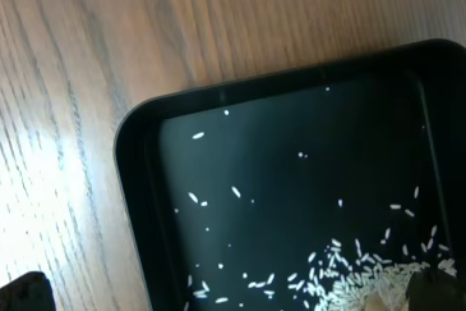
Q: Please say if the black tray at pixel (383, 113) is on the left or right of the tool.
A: right
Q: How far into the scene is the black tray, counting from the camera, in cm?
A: 24.2
